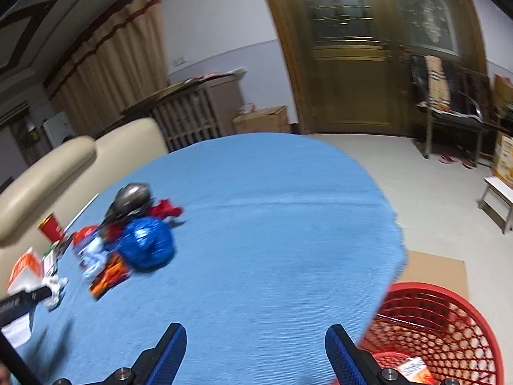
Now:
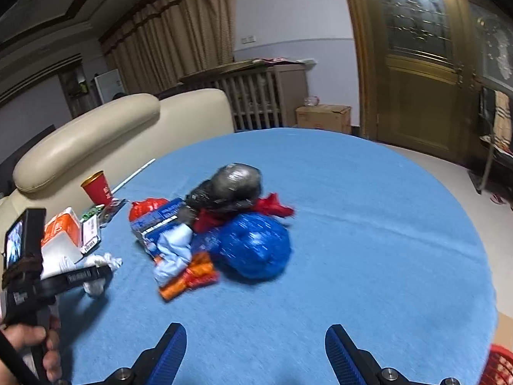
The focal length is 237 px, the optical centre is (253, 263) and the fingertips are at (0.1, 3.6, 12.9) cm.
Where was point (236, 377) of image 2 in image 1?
[135, 340]
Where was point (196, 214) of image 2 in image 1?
[109, 229]
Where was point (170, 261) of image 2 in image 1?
[91, 265]
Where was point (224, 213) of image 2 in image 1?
[124, 223]
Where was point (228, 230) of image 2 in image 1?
[125, 233]
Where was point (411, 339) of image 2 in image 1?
[275, 287]
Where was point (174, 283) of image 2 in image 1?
[99, 283]
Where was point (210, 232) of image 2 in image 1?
[118, 240]
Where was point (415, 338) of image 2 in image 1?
[280, 285]
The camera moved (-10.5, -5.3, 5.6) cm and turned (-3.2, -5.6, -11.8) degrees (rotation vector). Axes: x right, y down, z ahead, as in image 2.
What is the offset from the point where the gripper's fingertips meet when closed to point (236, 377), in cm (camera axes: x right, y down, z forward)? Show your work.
Match in image 1: (135, 340)
Lens distortion: too large to triangulate
Depth by eye: about 18.6 cm
Right of the camera: about -1.4 cm
Down from the camera: about 9.8 cm
From the fingertips = (right, down, depth) - fingertips = (-1.4, 9.8, 18.6) - (0.1, 3.6, 12.9) = (-1.5, 6.2, 5.7) cm
Would the fingertips close on that exact spot? no
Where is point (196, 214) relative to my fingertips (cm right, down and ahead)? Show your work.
Match in image 1: (109, 229)
Lens distortion: too large to triangulate
Depth by eye: about 27.2 cm
Right of the camera: about -6.7 cm
Down from the camera: about -5.8 cm
From the fingertips = (right, down, depth) - fingertips = (-6.7, -5.8, 27.2) - (0.1, 3.6, 12.9) = (-6.8, -9.4, 14.3) cm
Would the fingertips close on that exact spot? no
